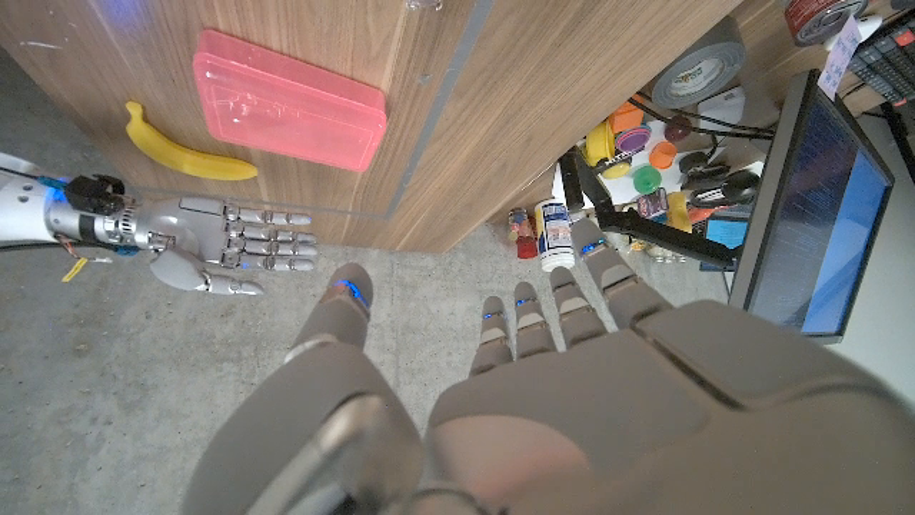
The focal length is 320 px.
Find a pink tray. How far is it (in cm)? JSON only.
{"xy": [283, 108], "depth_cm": 37.0}
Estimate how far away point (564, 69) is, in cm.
41.9
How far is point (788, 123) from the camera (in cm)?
44.0
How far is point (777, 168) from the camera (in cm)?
44.6
